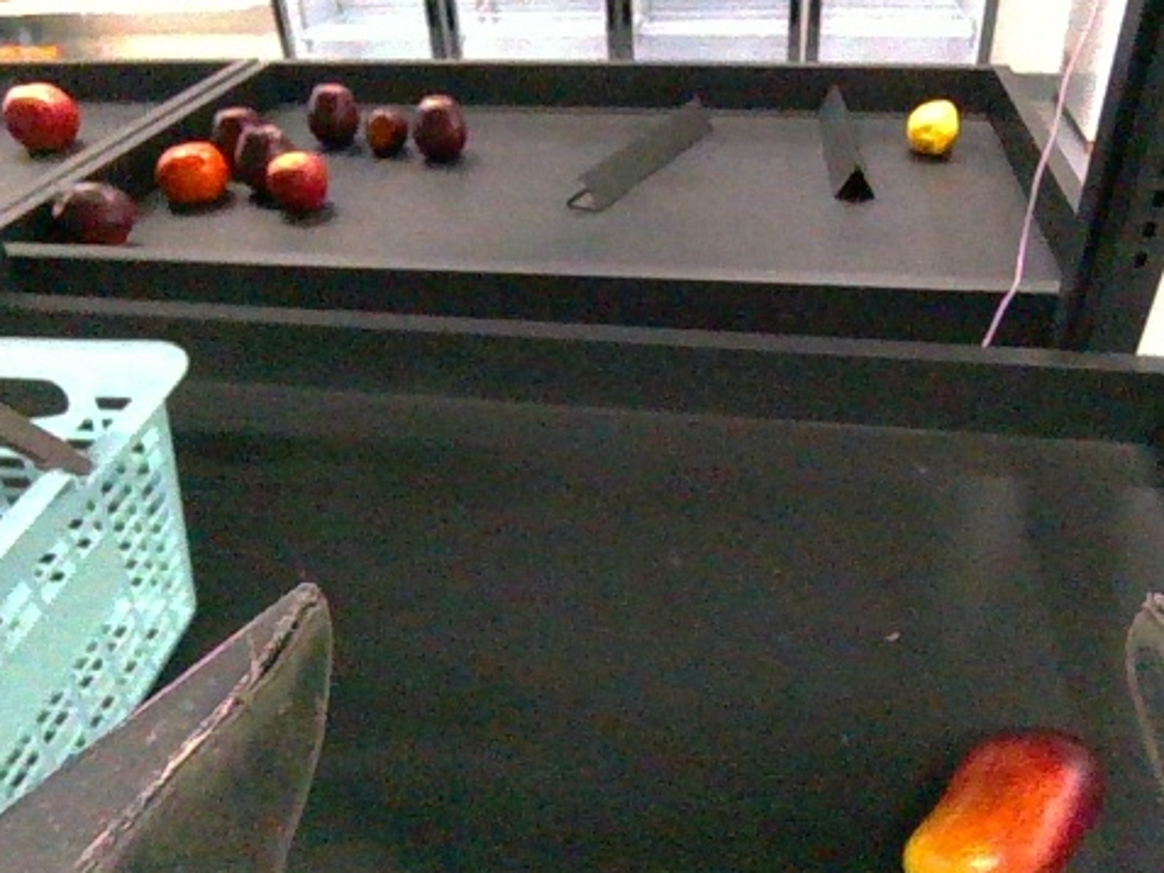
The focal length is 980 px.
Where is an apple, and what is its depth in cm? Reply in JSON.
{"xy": [40, 110], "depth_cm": 142.0}
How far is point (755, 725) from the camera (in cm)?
56.4
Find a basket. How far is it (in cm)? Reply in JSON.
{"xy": [45, 581], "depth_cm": 46.1}
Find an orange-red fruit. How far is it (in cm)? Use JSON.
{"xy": [999, 837], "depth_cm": 44.5}
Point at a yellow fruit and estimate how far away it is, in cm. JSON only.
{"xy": [933, 123], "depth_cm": 130.3}
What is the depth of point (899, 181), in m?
1.25
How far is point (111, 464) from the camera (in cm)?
45.6
